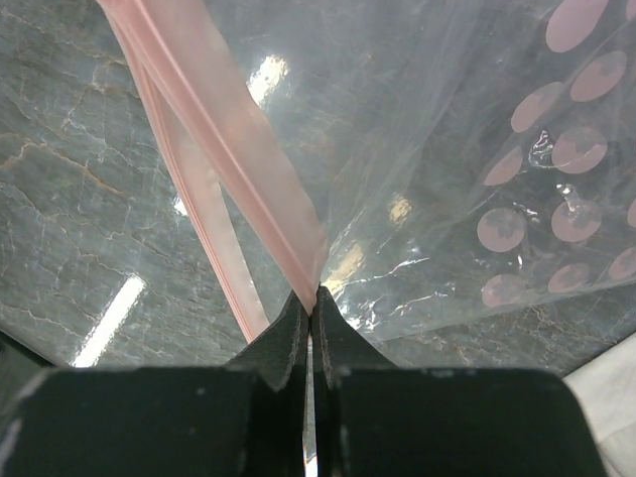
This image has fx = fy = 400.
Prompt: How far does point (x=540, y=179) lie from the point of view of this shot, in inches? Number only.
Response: 10.2

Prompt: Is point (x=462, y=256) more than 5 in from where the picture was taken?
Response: yes

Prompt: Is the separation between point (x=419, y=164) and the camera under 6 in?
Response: no

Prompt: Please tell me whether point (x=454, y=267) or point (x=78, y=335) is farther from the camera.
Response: point (x=78, y=335)

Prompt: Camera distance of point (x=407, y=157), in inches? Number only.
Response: 10.5

